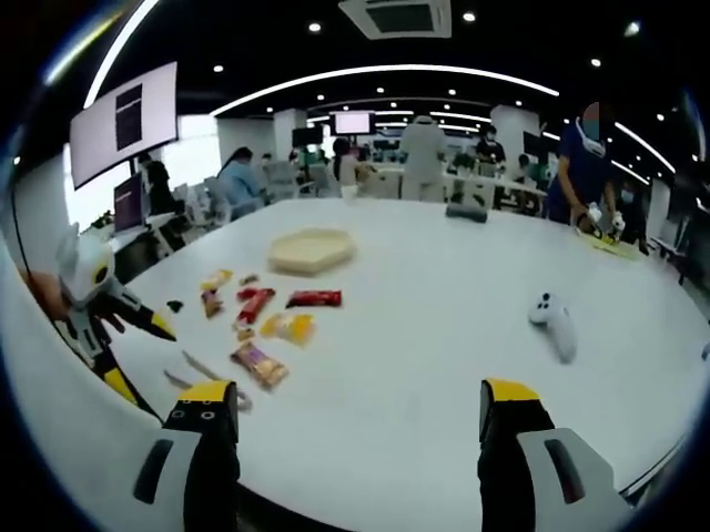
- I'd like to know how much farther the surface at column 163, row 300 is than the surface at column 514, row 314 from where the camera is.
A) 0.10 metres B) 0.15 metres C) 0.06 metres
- C
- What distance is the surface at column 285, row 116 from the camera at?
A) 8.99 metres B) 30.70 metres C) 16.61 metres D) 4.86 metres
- D
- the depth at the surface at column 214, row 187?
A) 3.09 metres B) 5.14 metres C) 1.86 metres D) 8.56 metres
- C
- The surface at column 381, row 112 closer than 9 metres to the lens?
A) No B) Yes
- B
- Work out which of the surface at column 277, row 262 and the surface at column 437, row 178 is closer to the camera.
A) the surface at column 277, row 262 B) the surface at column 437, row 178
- A
